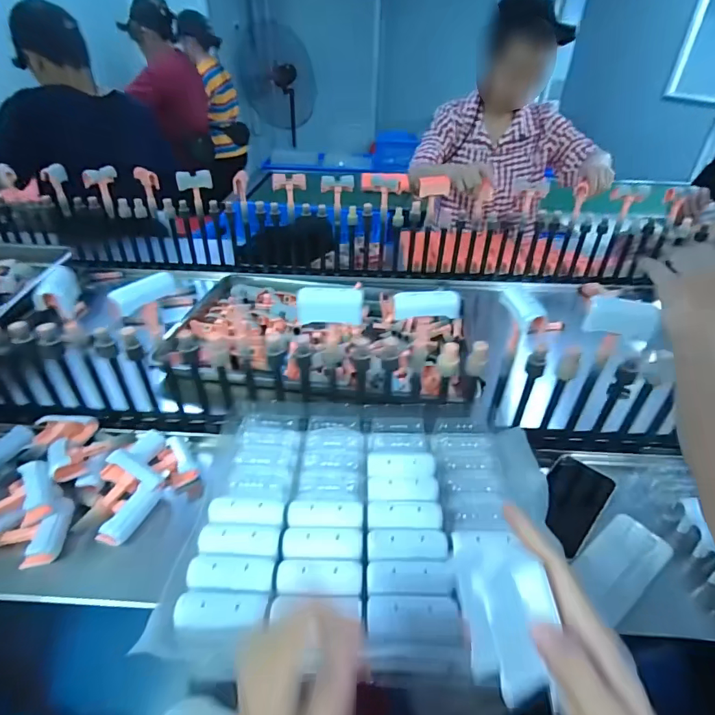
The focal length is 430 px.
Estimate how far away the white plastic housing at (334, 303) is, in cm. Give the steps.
Endpoints: (296, 305), (363, 305)
Real size ≈ 8.0 cm
Size in the image = 363 - 296 = 67 px
Distance = focal length × real size / size in the image = 430 × 8.0 / 67 = 51.3 cm
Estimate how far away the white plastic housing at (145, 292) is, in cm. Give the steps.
Endpoints: (114, 306), (174, 277)
Real size ≈ 8.0 cm
Size in the image = √((174 - 114)² + (306 - 277)²) = 67 px
Distance = focal length × real size / size in the image = 430 × 8.0 / 67 = 51.3 cm
